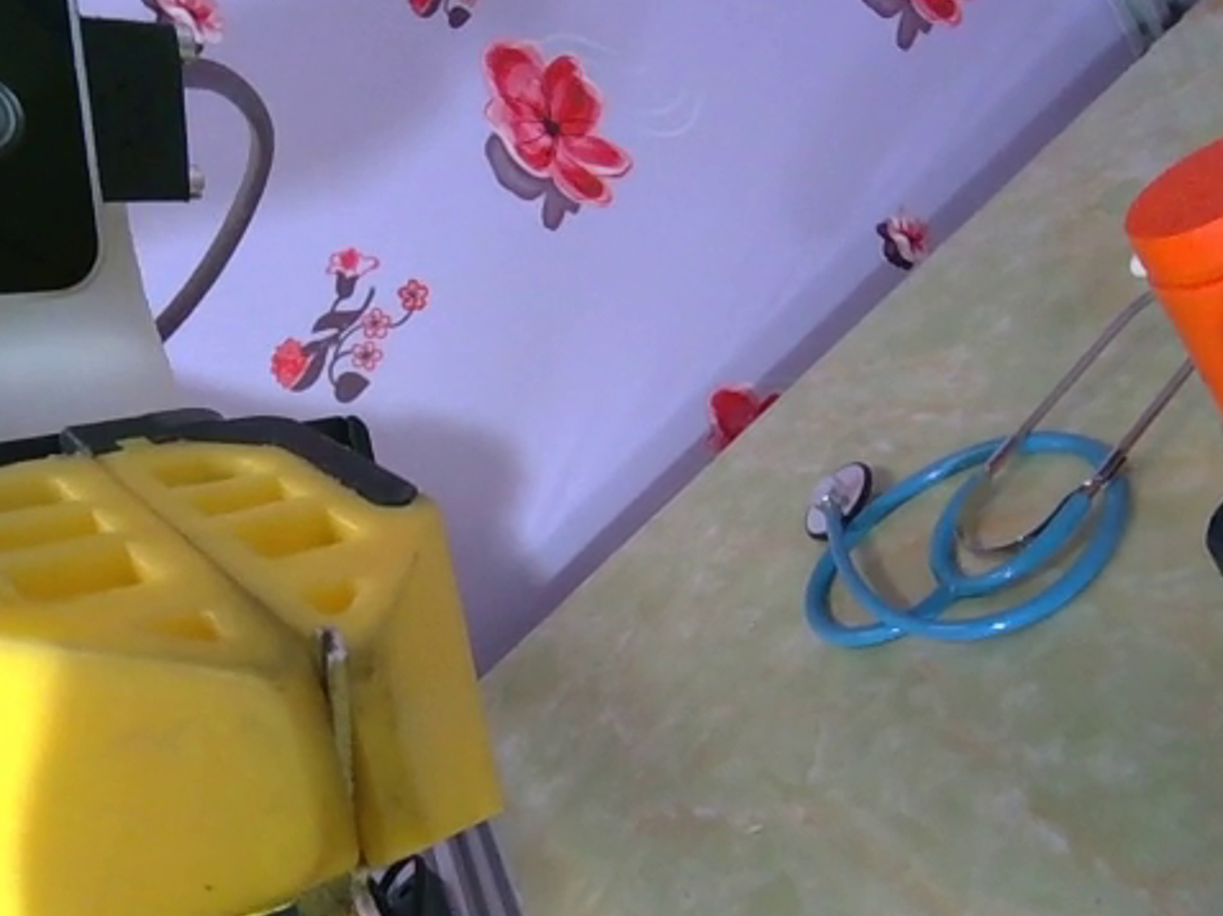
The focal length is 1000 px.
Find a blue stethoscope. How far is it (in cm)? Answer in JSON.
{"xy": [1083, 527], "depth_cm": 39.9}
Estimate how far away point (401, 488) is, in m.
0.104
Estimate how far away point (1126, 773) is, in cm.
31.8
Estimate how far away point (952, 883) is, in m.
0.335
